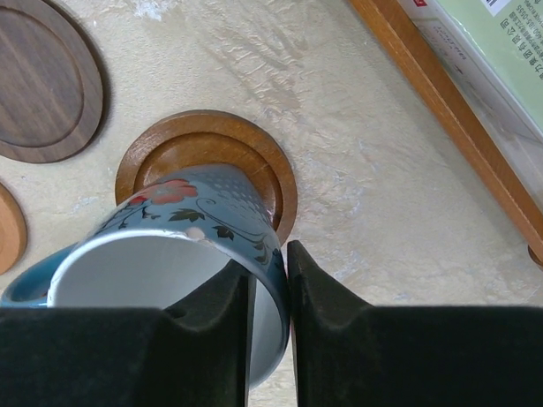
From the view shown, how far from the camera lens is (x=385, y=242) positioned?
0.786ft

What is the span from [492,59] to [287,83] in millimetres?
97

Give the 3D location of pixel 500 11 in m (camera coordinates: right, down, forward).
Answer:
(0.085, -0.072, 0.128)

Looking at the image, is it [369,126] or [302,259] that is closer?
[302,259]

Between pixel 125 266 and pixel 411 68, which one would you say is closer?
pixel 125 266

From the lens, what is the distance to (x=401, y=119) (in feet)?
0.67

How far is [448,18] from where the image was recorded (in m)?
0.13

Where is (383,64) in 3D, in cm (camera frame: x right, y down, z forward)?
(6.2, -7.6, 19.0)

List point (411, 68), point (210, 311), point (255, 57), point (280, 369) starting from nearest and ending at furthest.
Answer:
point (210, 311) < point (411, 68) < point (255, 57) < point (280, 369)

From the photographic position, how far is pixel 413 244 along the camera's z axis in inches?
9.50

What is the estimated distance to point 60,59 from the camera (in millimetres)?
179

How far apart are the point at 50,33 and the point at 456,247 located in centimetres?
27.8

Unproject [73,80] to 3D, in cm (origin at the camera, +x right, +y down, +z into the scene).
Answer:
(-10.4, -6.5, 18.3)

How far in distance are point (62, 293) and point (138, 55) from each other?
130mm

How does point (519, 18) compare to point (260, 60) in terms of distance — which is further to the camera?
point (260, 60)

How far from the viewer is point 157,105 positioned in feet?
0.64

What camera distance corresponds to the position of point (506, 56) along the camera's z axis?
13.5cm

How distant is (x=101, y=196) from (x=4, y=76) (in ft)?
0.26

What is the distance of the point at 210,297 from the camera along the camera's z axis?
0.09 m

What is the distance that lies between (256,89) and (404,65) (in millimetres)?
77

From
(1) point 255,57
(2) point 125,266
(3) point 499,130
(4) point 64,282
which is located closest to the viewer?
(4) point 64,282

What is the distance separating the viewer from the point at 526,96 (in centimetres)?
14.1

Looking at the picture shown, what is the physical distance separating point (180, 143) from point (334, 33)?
0.333 ft
